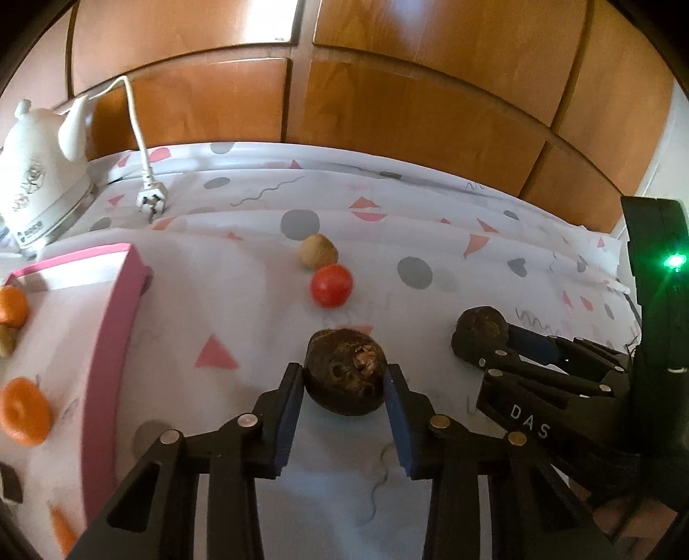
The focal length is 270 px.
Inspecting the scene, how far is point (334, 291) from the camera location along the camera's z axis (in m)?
0.15

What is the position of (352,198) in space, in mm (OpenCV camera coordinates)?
(11, -104, 257)

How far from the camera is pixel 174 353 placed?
127 mm

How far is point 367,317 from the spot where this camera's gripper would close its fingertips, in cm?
5.0

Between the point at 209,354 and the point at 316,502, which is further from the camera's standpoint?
the point at 209,354

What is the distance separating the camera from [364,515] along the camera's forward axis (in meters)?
0.09

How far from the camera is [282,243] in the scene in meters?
0.19

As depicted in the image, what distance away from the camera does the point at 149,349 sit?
0.405ft

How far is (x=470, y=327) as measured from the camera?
158 millimetres

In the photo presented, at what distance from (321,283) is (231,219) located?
0.334 feet

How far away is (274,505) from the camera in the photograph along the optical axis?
0.09 m

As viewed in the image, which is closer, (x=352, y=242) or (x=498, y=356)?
(x=498, y=356)

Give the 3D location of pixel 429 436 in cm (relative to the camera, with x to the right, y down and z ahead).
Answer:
(2.7, 4.1, 6.9)

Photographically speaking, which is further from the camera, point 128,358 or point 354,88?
point 354,88

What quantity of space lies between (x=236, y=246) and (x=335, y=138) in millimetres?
211

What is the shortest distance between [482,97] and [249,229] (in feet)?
1.10

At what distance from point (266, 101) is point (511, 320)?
357 mm

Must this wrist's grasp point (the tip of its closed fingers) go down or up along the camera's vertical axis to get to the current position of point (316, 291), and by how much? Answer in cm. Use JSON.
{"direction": "up", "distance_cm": 4.0}

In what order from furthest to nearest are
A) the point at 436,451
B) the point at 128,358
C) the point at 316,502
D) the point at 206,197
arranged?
1. the point at 206,197
2. the point at 128,358
3. the point at 316,502
4. the point at 436,451

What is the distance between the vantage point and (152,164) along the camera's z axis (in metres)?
0.24

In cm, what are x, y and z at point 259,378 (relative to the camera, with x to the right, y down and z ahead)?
(-4.3, 4.1, 13.1)

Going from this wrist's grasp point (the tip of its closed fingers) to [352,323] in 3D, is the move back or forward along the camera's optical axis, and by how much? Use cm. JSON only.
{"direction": "forward", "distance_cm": 3.6}

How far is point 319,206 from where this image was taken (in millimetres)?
238

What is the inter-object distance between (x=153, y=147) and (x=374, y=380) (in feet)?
1.33

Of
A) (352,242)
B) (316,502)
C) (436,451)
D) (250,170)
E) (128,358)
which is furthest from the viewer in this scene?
(250,170)

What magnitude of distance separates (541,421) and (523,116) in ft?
1.32

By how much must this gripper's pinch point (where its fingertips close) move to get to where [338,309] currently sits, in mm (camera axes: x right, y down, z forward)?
(-2, -28, 40)
